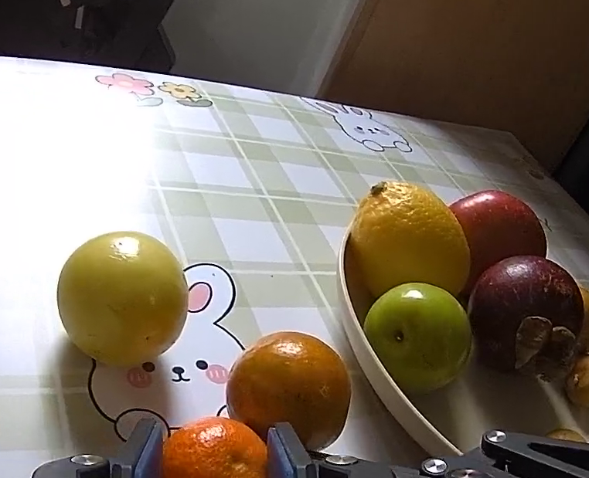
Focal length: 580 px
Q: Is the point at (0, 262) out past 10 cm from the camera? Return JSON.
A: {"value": true}
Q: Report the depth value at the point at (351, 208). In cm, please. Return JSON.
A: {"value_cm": 35.6}
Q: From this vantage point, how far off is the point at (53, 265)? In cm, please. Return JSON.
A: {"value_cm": 22.1}
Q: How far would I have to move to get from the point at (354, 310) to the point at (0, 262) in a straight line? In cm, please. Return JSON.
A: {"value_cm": 15.0}
